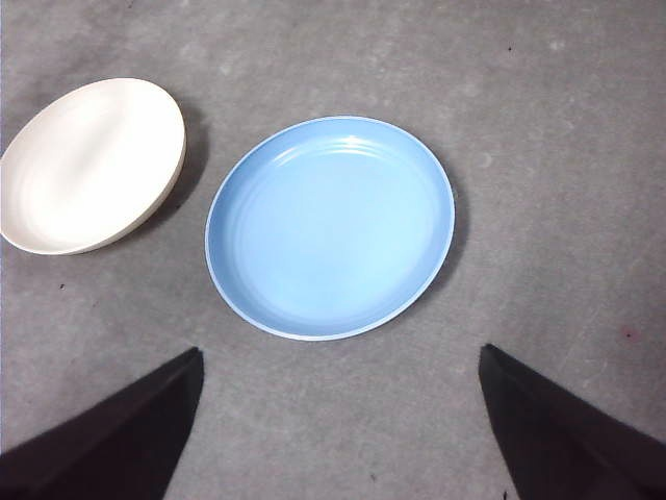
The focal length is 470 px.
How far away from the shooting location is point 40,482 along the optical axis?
0.221ft

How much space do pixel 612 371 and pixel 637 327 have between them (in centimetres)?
3.6

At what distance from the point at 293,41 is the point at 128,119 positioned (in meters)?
0.190

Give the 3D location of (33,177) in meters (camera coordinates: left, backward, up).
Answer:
(0.303, -0.465, 0.070)

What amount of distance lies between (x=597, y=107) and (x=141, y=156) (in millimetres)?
416

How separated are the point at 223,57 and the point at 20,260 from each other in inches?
11.40

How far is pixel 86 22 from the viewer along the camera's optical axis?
1.949ft

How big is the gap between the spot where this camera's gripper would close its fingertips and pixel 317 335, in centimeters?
21.0

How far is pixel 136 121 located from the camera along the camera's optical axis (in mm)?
472

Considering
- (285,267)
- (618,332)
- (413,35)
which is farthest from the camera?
(413,35)

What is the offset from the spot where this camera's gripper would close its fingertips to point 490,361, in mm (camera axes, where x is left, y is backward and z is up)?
(-35, 10, 2)

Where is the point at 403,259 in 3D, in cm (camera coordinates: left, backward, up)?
(-4.8, -36.1, -0.9)

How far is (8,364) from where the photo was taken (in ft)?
1.299

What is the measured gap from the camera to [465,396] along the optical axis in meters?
0.317

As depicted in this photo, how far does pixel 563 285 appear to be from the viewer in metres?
0.337

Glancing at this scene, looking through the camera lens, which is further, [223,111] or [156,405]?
[223,111]

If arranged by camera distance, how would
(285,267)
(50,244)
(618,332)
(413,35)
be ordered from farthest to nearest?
(413,35), (50,244), (285,267), (618,332)

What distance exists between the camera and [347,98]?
455 mm

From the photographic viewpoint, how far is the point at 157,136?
46.3 centimetres

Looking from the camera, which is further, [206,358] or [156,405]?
[206,358]

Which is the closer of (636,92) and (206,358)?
(206,358)

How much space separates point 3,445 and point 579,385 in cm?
42.7

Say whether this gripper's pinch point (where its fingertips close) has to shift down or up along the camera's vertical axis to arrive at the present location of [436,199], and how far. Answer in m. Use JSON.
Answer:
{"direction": "up", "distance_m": 0.068}

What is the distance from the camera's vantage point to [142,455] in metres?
0.092

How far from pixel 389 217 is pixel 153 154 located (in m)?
0.245

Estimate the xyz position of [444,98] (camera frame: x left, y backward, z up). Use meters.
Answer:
(-0.095, -0.433, 0.138)

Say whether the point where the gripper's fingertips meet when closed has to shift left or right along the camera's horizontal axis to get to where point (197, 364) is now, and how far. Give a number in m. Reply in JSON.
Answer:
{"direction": "left", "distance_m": 0.037}
